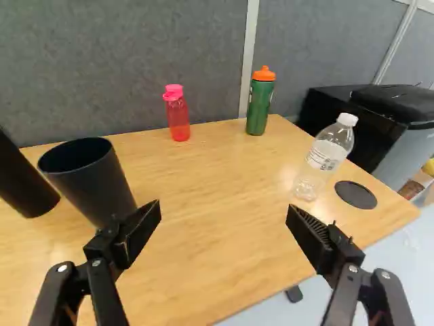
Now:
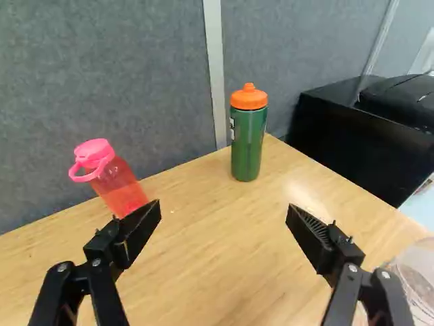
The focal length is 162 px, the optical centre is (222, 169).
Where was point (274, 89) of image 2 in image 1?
[289, 83]
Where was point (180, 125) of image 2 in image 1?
[217, 94]
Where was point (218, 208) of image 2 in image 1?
[233, 144]
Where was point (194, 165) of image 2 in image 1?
[221, 123]
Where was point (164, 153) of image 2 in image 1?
[203, 111]
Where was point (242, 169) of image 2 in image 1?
[252, 123]
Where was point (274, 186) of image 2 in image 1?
[273, 140]
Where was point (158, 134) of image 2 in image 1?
[202, 96]
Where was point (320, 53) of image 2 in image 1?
[329, 59]
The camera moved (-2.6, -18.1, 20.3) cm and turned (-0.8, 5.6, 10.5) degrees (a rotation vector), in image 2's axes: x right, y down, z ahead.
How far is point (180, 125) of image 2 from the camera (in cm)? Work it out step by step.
In image 1: (217, 94)
Lens distortion: small
Corrected for the turn = (217, 94) rotated by (0.8, -5.6, -10.5) degrees = (187, 94)
Disparity in y = 94 - 125 = -31 px
Pixels from centre = 94 - 169 = -75 px
Depth = (focal length · move down - pixels from centre · move ahead) / disparity = (162 · (-18.1) - (-75) · 20.3) / (-31) = (-2932.2 - (-1522.5)) / (-31) = -1409.7 / (-31) = 45.5 cm
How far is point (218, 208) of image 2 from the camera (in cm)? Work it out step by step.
In image 1: (233, 144)
Lens distortion: small
Corrected for the turn = (233, 144) rotated by (0.8, -5.6, -10.5) degrees = (212, 142)
Disparity in y = 142 - 208 = -66 px
Pixels from centre = 142 - 169 = -27 px
Depth = (focal length · move down - pixels from centre · move ahead) / disparity = (162 · (-18.1) - (-27) · 20.3) / (-66) = (-2932.2 - (-548.1)) / (-66) = -2384.1 / (-66) = 36.1 cm
